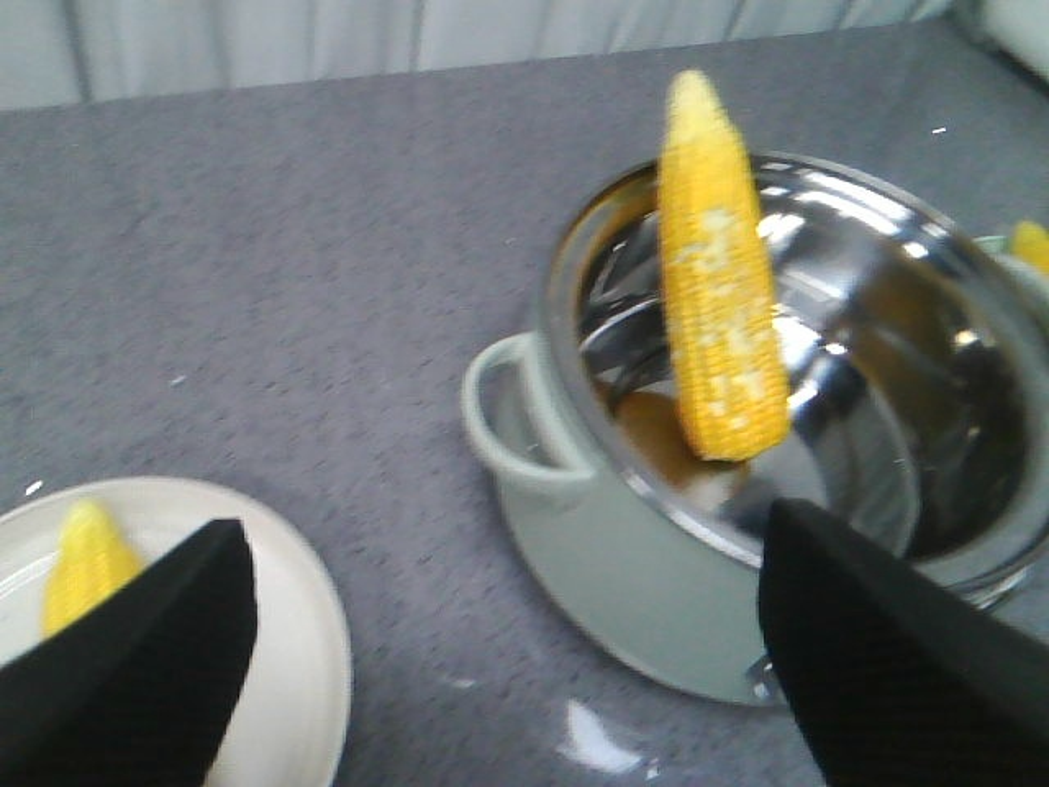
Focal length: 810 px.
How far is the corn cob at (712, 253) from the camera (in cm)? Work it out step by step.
Real size ≈ 18.4 cm
Edge pixels: (686, 73), (742, 459)
Size in pixels = √((742 − 686)² + (459 − 73)²) = 390 px
Distance from the camera = focal length × real size / size in pixels = 810 × 18.4 / 390 = 38.2 cm
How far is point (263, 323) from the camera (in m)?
0.48
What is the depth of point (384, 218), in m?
0.55
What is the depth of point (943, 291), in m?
0.41
